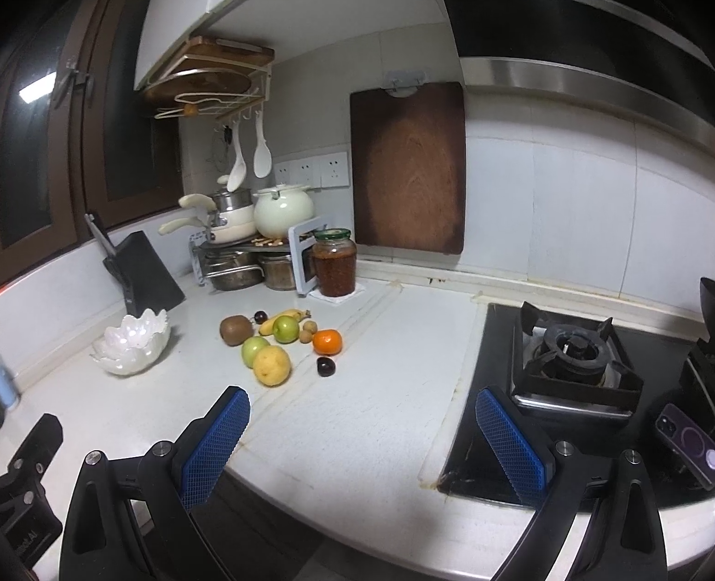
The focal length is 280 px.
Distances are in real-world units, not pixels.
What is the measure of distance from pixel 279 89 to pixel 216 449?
0.90 meters

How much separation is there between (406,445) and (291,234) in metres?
0.47

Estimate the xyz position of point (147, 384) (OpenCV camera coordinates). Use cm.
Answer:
(-37.1, 15.8, 37.7)

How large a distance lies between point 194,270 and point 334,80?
66.7 centimetres

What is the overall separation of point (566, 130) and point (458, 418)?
1.920 ft

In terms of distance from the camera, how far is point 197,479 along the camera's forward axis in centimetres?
6.1

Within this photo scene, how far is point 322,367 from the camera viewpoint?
0.40 m

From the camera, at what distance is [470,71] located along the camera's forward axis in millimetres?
376

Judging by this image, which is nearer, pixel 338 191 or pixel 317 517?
pixel 317 517

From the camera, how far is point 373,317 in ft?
1.82

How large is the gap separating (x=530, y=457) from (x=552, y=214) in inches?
23.52

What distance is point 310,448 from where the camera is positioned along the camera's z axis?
0.28 metres

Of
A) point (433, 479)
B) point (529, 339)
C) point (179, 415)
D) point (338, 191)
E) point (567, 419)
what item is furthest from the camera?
point (338, 191)

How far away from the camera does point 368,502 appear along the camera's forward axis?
21.5 centimetres

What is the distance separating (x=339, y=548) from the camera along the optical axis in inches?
7.72

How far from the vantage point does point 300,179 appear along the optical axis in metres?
0.75

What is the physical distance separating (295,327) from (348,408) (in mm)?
191

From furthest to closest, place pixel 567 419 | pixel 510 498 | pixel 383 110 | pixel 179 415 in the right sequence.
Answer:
pixel 383 110
pixel 179 415
pixel 567 419
pixel 510 498

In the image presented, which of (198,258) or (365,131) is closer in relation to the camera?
(365,131)

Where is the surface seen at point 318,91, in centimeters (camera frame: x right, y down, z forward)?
(-10.5, -53.3, 61.8)

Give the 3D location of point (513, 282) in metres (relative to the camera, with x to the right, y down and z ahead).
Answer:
(0.349, -0.022, 0.571)

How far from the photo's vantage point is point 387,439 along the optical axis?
28.8 cm

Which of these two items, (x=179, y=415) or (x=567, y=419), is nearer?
(x=567, y=419)
